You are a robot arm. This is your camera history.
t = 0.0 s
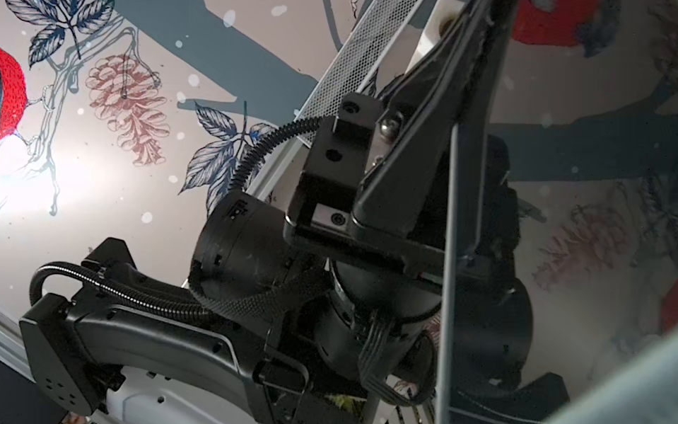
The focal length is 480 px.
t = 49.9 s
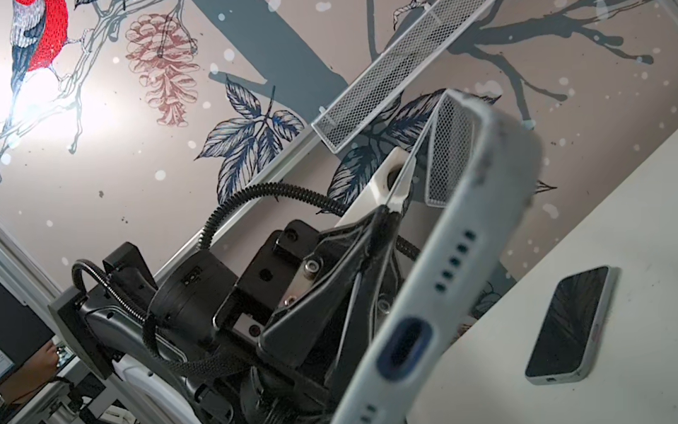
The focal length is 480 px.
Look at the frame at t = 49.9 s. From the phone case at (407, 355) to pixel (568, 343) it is 49.6 cm.
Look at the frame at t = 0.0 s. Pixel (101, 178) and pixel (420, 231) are 68.6 cm apart.
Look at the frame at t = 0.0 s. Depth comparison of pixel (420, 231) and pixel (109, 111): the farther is pixel (109, 111).
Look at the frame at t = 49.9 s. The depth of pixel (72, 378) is 90.7 cm.
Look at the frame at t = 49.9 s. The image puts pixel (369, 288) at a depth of 19.1 cm.
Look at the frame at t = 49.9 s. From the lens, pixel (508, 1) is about 73.2 cm away.
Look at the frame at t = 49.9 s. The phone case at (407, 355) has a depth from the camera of 7.9 cm.
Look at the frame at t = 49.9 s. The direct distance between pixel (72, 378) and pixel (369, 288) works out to 91.7 cm.
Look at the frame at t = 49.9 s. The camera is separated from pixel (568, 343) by 50.5 cm.
